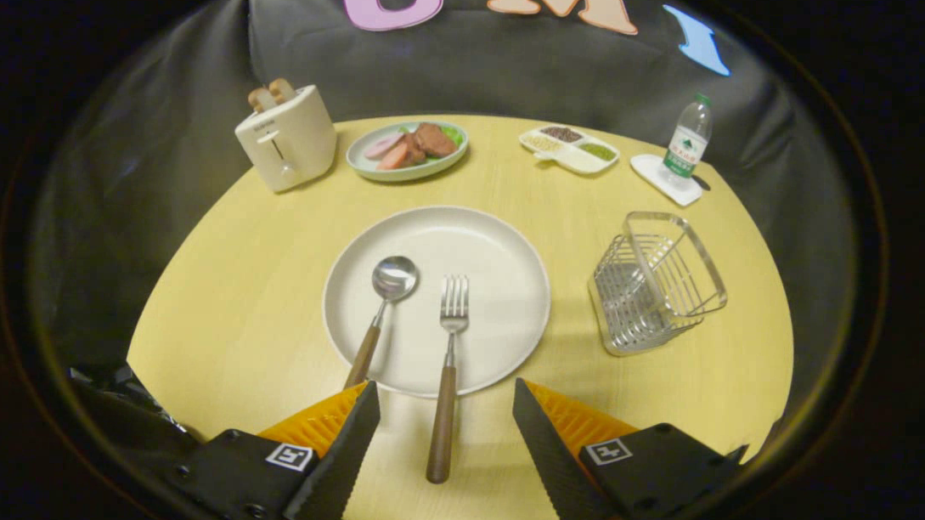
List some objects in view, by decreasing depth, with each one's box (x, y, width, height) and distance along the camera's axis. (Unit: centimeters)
1. round white plate: [346, 120, 123, 62], 41.5 cm
2. brown meat piece: [415, 123, 42, 34], 40.9 cm
3. oval food dish: [519, 125, 101, 49], 39.8 cm
4. white coaster: [630, 154, 72, 52], 37.8 cm
5. white toaster: [235, 80, 102, 112], 32.1 cm
6. spoon with wooden handle: [344, 256, 74, 132], 26.6 cm
7. round white plate: [323, 206, 227, 192], 25.4 cm

